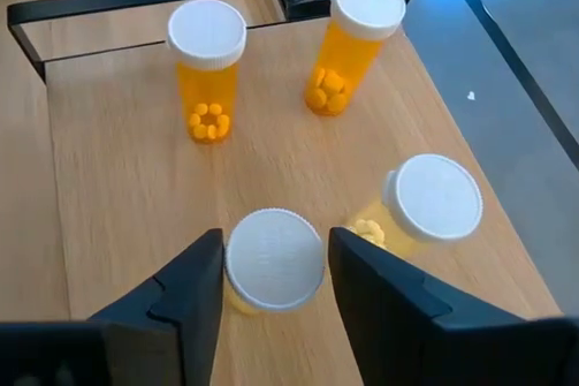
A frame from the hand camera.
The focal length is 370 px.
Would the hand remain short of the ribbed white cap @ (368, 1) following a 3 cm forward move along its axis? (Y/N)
Y
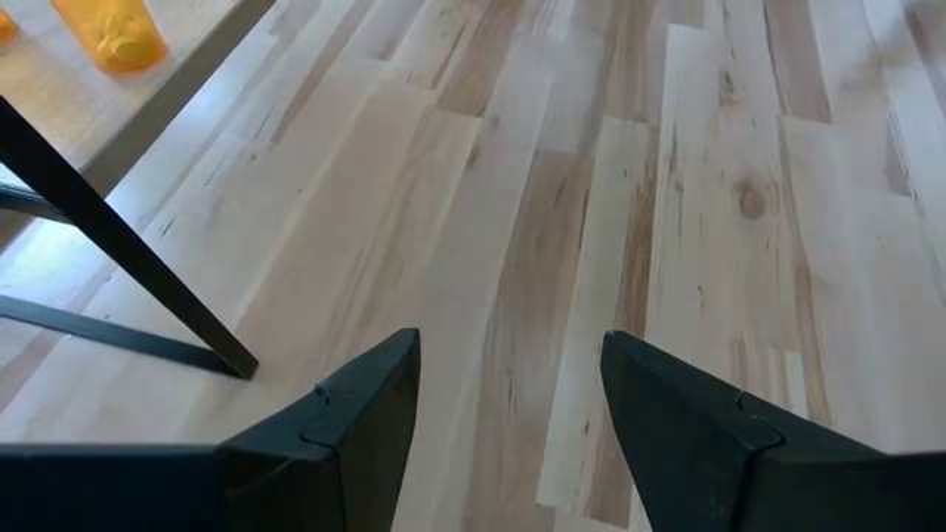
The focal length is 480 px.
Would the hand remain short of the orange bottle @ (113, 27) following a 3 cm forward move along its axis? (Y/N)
Y
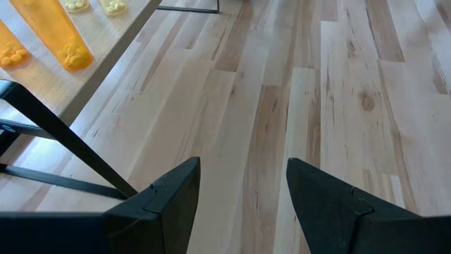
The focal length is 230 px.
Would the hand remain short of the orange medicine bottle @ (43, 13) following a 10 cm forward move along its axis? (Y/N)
N
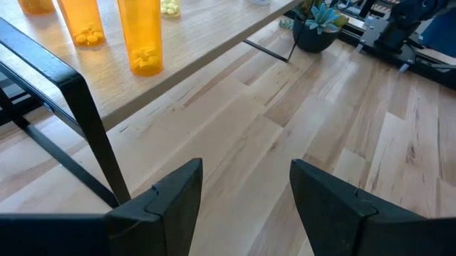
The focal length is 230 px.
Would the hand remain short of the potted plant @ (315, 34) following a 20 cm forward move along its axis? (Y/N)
Y
